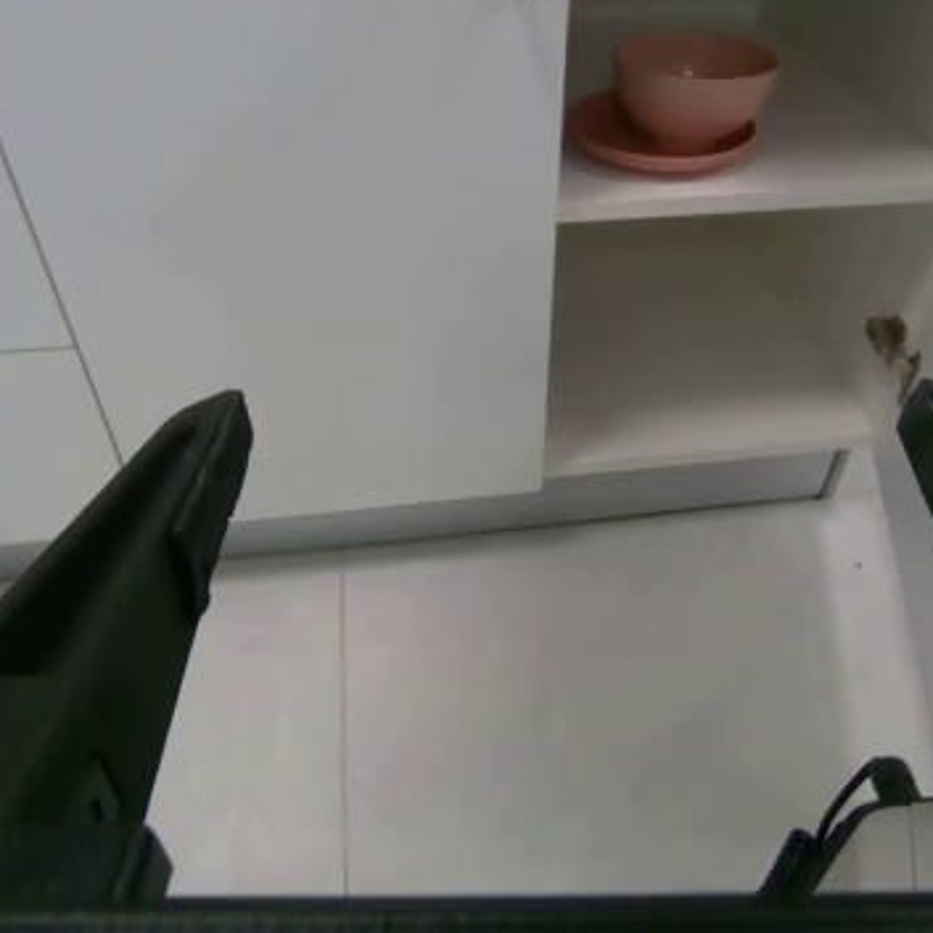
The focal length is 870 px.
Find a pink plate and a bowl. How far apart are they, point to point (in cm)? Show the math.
Pink plate: at (609, 138), depth ≈ 74.6 cm
Bowl: at (714, 101), depth ≈ 70.8 cm
Offset across the image ≈ 8.5 cm
Depth offset = 74.6 - 70.8 = 3.8 cm
Straight-line distance = √(offset across the image² + depth offset²) = √(8.5² + 3.8²) = 9.3 cm
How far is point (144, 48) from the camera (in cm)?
55.5
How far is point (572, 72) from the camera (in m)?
0.942
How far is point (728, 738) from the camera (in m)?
0.783
